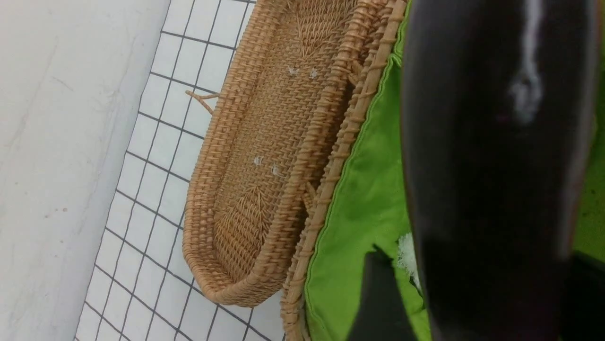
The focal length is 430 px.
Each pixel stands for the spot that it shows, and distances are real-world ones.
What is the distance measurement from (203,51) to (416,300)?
1.115 ft

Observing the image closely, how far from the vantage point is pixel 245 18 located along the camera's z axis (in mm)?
435

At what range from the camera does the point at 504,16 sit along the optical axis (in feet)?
0.224

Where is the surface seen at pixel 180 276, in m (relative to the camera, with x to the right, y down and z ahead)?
(-0.133, 0.108, 0.456)

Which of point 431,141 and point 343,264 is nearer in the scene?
point 431,141

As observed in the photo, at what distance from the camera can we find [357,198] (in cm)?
24.4

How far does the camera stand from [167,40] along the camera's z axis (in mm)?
503

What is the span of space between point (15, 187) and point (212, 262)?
24.6 centimetres

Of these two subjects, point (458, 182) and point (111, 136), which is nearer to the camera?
point (458, 182)

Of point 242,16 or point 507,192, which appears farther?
point 242,16

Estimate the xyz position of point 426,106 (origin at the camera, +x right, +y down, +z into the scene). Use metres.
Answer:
(0.023, -0.013, 0.081)

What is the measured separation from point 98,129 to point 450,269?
0.499 meters

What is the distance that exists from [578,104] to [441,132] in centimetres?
2.2

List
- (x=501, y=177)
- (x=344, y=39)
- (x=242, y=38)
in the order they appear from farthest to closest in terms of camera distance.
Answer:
(x=242, y=38)
(x=344, y=39)
(x=501, y=177)

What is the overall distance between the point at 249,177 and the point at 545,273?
0.294m

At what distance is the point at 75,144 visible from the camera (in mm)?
485

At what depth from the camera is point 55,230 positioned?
19.72 inches

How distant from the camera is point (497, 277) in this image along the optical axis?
0.274ft

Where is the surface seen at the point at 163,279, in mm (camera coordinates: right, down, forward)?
(-156, 114, 472)

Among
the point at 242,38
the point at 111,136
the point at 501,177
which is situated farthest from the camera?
the point at 111,136

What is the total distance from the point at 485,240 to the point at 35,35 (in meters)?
0.465

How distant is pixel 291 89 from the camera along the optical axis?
0.343m

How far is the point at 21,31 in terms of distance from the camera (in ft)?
1.314
